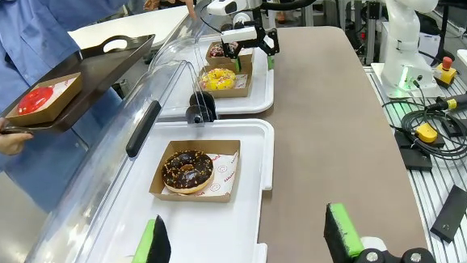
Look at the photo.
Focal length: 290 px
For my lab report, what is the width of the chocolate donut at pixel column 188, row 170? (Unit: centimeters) I'd put it at 9.1 centimeters.
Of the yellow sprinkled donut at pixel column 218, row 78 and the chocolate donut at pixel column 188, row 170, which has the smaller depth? The chocolate donut is nearer.
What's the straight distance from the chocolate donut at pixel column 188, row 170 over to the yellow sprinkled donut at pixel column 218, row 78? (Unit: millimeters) They're about 306 millimeters apart.
